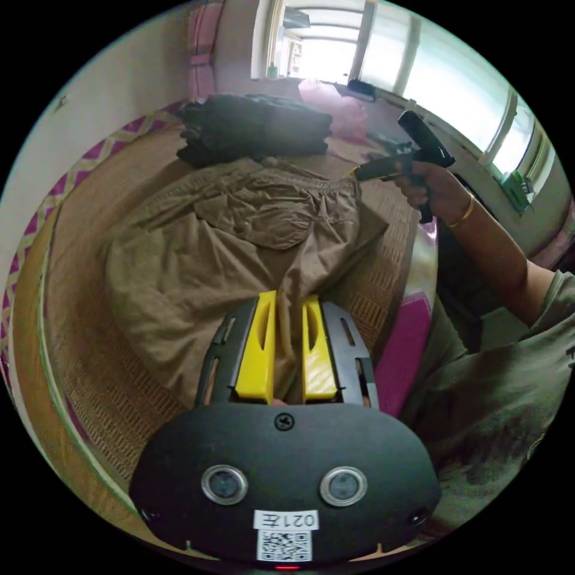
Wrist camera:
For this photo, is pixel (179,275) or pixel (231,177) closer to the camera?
pixel (179,275)
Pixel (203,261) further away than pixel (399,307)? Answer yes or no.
No.
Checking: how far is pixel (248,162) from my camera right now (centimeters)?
24.9
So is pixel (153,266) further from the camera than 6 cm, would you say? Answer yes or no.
Yes.
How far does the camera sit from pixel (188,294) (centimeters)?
15.1
